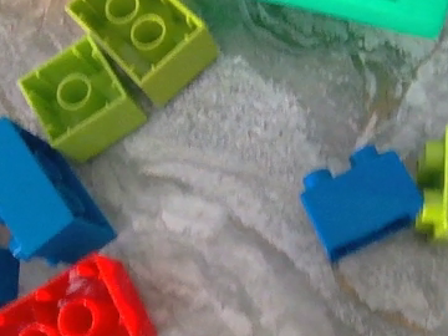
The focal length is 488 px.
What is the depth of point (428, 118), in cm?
17.7
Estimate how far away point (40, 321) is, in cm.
15.9
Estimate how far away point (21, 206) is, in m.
0.155
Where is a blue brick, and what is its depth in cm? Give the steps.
Location: (361, 202)
Edges: (311, 223), (410, 175)
Apparent size = √((410 - 311)² + (223 - 175)²) = 110 px
Physical size ≈ 3.2 cm
Depth = focal length · physical size / apparent size = 488 · 3.2 / 110 = 14.2 cm
